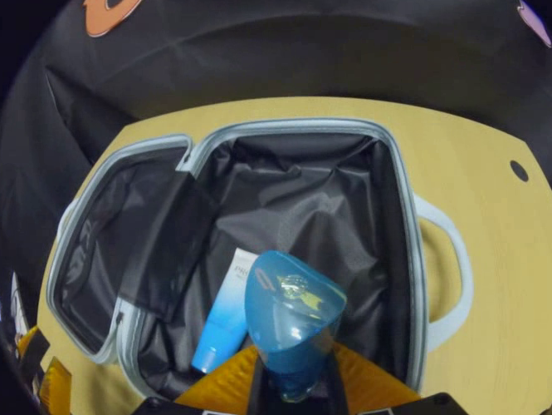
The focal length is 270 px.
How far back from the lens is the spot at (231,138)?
Maybe 31.2 centimetres.

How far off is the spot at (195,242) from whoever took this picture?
Its depth is about 25.8 centimetres.

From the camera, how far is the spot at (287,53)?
Roughly 40.7 centimetres.

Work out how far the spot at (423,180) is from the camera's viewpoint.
Roughly 30.0 centimetres.

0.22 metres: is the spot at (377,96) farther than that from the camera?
Yes.

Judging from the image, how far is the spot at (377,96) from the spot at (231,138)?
About 31.2 centimetres apart.

